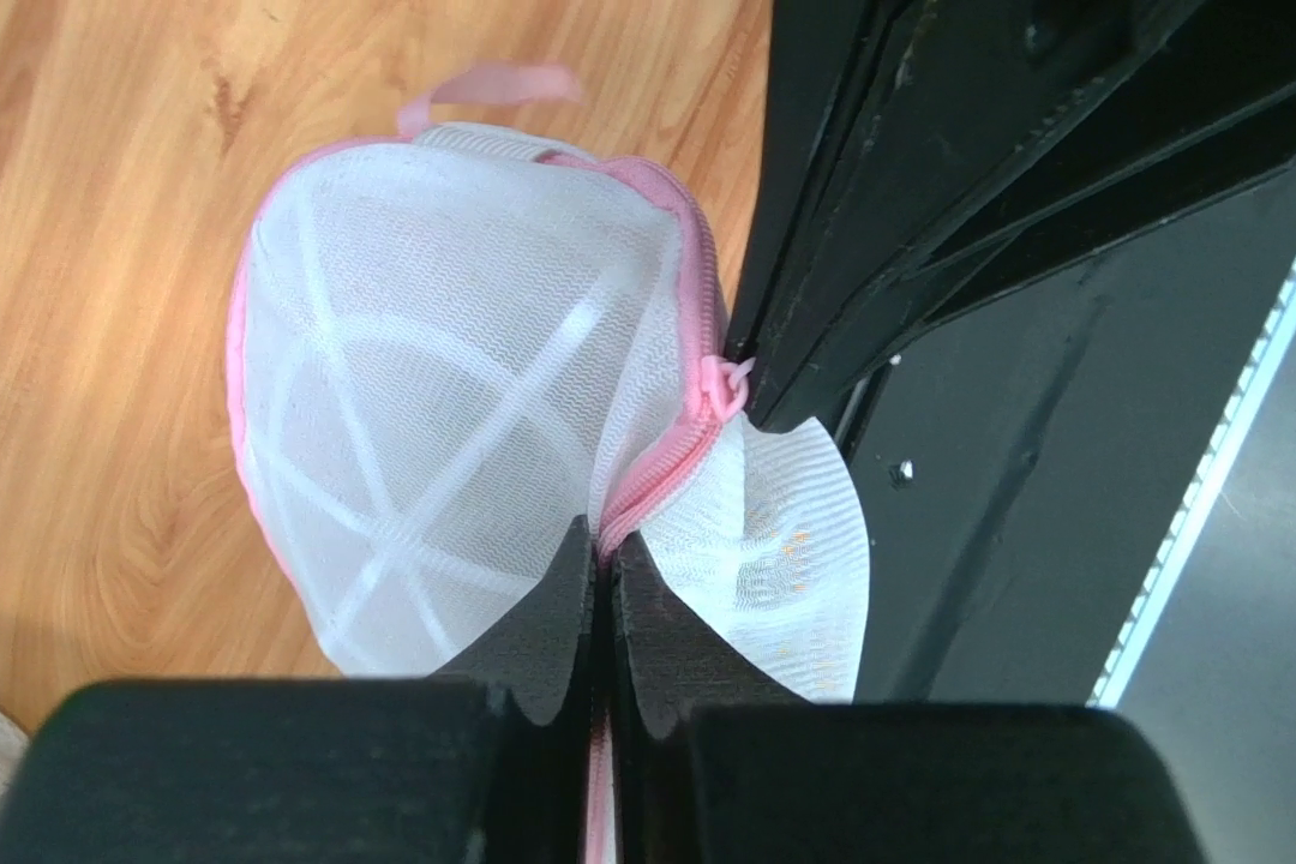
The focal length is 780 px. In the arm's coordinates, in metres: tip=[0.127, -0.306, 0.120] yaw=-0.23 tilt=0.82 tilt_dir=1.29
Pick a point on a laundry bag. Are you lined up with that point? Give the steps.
Laundry bag: at (489, 391)
Spot straight below the gripper: (591, 475)
Gap right in the image ≈ -0.022 m
Gap up in the image ≈ 0.028 m
Image right, in the arm's axes = (cos(yaw), sin(yaw)) = (cos(-0.23), sin(-0.23)) = (0.974, -0.228)
Image up, in the arm's axes = (-sin(yaw), cos(yaw)) = (0.228, 0.974)
Move = gap right × image right + gap up × image up = -0.022 × (0.974, -0.228) + 0.028 × (0.228, 0.974) = (-0.015, 0.032) m
Goal = tip + move = (0.127, -0.306) + (-0.015, 0.032) = (0.112, -0.274) m
Length of the move = √((-0.015)² + 0.032²) = 0.035 m
Lined up (within 0.02 m)? 0.035 ≥ 0.02, so no
